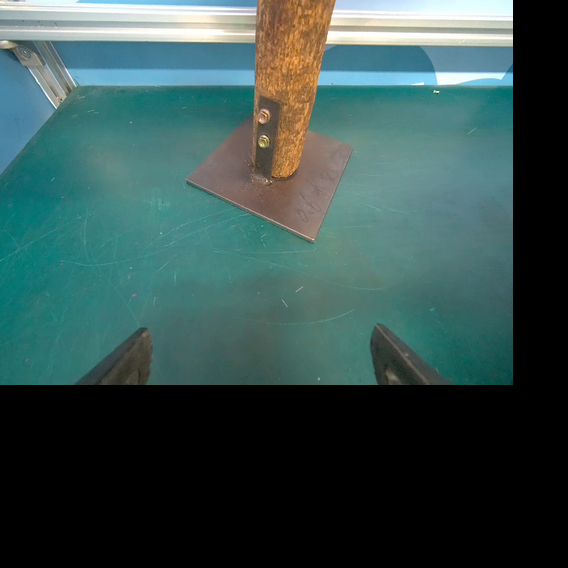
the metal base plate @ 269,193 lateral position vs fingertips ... Right by 1 cm
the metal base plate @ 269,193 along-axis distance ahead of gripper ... 14 cm
